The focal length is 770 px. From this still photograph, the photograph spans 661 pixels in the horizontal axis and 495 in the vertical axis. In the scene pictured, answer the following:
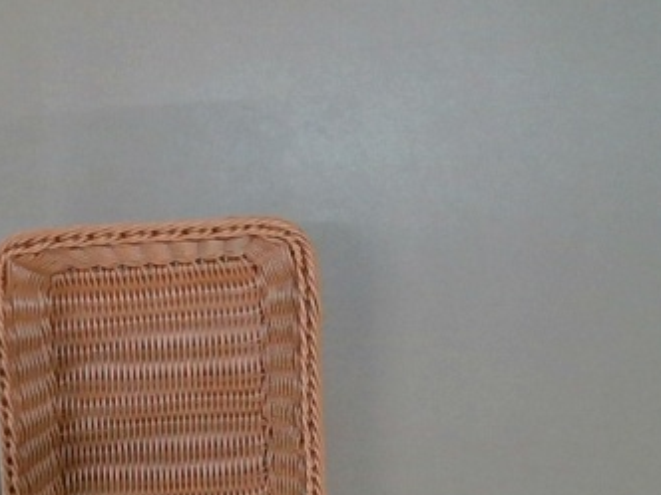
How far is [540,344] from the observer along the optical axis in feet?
2.170

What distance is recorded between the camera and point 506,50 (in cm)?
64.6

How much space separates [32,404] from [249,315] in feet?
0.609

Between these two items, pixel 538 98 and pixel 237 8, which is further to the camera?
pixel 538 98

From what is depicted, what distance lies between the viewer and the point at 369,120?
2.073 ft

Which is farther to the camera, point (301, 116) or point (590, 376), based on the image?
point (590, 376)

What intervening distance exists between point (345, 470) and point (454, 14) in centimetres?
37.8

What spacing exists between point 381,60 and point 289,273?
0.186m

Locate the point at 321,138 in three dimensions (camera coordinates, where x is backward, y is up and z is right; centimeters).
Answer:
(-62.7, 8.6, -0.9)

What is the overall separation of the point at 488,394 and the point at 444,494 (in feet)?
0.301

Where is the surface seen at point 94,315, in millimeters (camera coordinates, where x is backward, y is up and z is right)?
(-599, -54, -190)

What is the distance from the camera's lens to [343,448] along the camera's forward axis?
64.0cm

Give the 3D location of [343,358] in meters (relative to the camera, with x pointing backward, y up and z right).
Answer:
(-0.636, -0.092, 0.009)

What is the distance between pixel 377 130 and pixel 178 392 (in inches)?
10.44

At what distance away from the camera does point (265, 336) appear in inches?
24.39

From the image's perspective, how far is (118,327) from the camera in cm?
60.3

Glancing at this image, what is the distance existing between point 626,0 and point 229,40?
0.314 m

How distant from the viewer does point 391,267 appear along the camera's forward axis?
0.640 m

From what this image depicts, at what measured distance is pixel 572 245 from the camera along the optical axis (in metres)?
0.662

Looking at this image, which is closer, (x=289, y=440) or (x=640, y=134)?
(x=289, y=440)

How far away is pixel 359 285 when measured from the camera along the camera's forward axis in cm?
63.6
